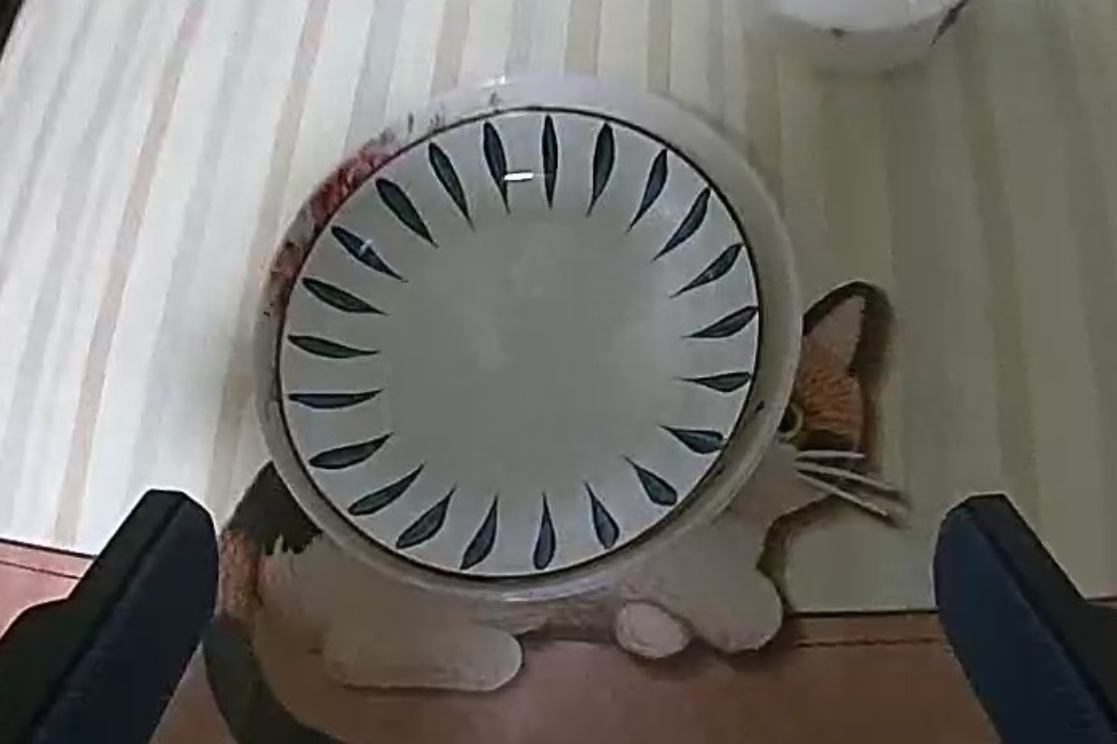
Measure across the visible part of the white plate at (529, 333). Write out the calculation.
Real size ≈ 19.7 cm
Opposite edges: (283, 473), (770, 199)
Size in the image = √((770 - 283)² + (473 - 199)²) = 559 px
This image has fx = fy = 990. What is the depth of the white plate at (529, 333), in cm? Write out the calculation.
Distance from the camera = focal length · real size / size in the image = 990 · 19.7 / 559 = 34.9 cm
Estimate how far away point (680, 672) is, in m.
0.318
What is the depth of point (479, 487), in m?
0.337
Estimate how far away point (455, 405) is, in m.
0.355
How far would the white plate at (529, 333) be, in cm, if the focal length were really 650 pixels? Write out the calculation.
Distance from the camera = focal length · real size / size in the image = 650 · 19.7 / 559 = 22.9 cm
